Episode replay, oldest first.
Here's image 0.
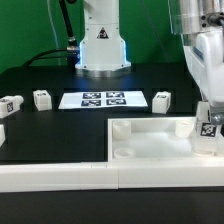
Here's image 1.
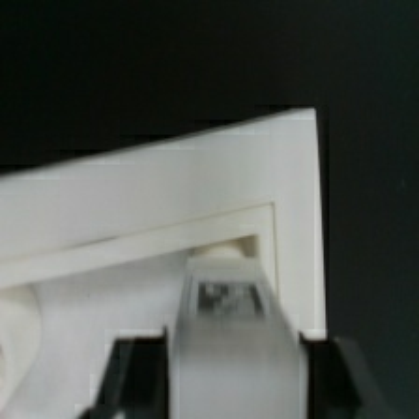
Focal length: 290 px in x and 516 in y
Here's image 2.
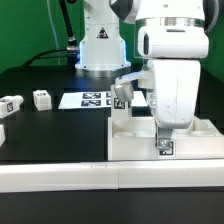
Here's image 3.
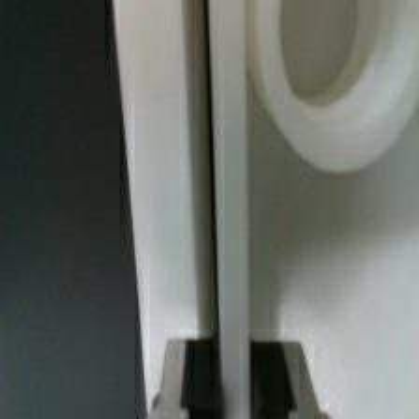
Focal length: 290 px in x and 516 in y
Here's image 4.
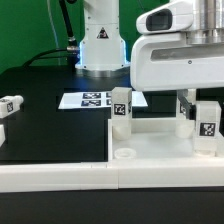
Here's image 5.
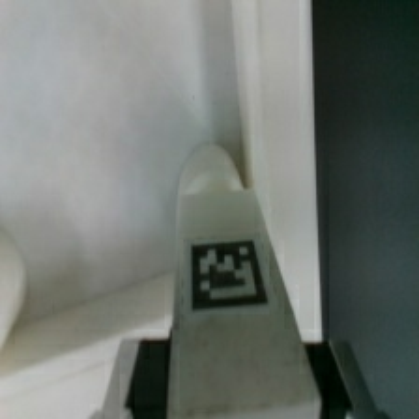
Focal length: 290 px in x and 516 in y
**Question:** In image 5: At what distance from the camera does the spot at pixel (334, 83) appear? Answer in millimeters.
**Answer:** 153 mm

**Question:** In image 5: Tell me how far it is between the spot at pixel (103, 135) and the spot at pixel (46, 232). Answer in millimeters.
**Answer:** 43 mm

